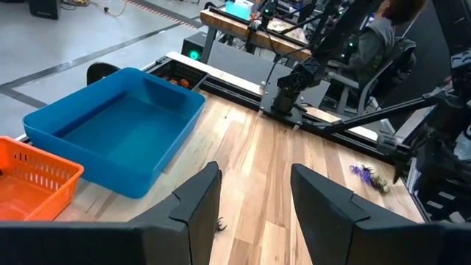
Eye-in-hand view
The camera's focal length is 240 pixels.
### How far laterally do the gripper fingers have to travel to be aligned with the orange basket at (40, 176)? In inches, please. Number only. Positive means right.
-11

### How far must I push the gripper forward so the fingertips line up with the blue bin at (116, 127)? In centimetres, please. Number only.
32

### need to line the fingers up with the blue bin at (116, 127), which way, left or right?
left

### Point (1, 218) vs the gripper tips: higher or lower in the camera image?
lower

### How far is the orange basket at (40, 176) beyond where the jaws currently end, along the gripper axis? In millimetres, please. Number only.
172

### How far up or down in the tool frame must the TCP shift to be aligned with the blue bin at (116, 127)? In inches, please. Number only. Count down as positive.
3

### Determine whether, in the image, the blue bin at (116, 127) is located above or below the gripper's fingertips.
above

